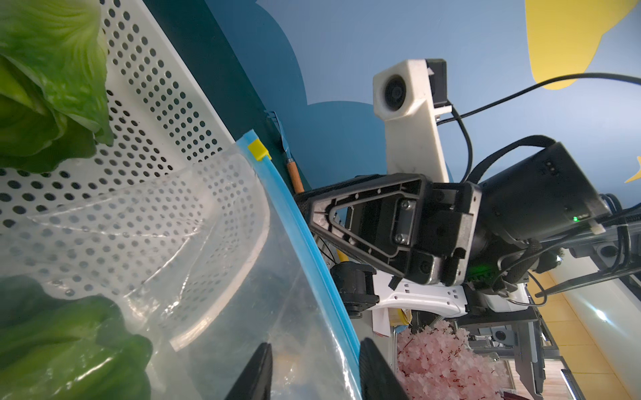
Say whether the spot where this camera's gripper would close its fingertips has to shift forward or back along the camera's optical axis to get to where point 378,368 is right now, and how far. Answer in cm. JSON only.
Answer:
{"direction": "back", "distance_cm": 2.0}

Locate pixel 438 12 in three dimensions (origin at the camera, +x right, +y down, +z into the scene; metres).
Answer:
(0.215, -0.336, 0.394)

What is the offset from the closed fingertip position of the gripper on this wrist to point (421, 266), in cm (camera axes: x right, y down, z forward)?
(7.5, -1.7, 6.4)

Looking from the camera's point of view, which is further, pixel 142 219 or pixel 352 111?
pixel 352 111

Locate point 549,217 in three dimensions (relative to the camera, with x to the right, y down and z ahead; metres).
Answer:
(0.174, 0.000, 0.167)

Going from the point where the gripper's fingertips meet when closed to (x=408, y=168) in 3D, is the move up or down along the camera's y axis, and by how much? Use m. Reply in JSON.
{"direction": "up", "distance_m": 0.088}

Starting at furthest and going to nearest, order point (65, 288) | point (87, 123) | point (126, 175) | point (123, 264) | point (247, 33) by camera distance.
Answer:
point (247, 33), point (126, 175), point (123, 264), point (65, 288), point (87, 123)

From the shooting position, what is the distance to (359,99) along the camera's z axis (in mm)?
504

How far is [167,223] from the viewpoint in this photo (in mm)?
277

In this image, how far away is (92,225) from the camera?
21.9 cm

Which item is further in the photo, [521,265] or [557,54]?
[557,54]

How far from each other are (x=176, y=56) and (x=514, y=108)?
0.592 meters

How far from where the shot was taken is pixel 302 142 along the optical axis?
0.595 metres

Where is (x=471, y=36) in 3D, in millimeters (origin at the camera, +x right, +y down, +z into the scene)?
(279, -304, 403)

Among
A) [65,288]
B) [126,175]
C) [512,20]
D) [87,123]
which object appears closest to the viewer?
[87,123]

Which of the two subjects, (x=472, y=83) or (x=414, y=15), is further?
(x=472, y=83)

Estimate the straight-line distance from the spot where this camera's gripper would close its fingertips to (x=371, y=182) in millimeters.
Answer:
102

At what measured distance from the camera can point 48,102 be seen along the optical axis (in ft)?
0.465

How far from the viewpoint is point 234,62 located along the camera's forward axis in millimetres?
474

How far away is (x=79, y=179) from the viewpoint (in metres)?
0.219

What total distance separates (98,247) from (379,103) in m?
0.289

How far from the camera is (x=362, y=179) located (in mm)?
164

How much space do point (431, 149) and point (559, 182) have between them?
0.090 metres

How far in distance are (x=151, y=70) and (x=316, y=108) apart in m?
0.345

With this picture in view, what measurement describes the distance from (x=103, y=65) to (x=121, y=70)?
3.80 inches

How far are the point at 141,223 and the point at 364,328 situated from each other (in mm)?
604

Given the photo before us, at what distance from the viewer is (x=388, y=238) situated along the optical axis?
159 millimetres
